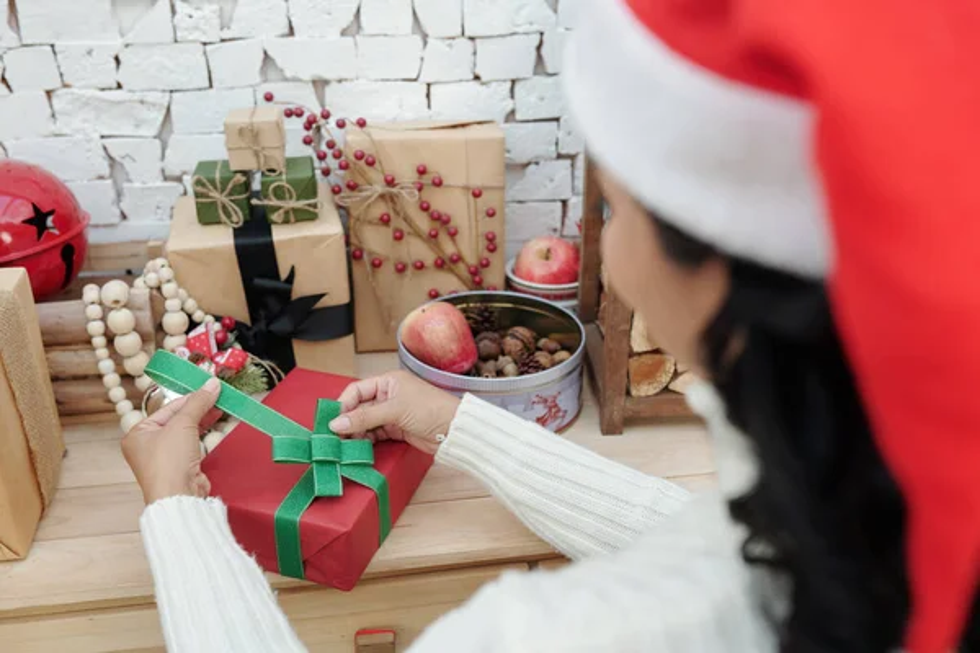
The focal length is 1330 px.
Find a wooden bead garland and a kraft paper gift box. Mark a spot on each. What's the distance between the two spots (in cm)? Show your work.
Wooden bead garland: pixel (129, 335), depth ≈ 140.5 cm
Kraft paper gift box: pixel (445, 195), depth ≈ 154.8 cm
Offset in the image plane ≈ 36.5 cm
Depth offset = 154.8 − 140.5 = 14.3 cm
Total distance = √(offset in the image plane² + depth offset²) = √(36.5² + 14.3²) = 39.2 cm
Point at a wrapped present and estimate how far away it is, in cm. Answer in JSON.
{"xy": [301, 475], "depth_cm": 128.2}
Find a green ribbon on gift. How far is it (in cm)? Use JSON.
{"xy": [289, 449], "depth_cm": 126.7}
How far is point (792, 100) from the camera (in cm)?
80.1
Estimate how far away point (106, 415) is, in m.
1.464
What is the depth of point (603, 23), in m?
0.880
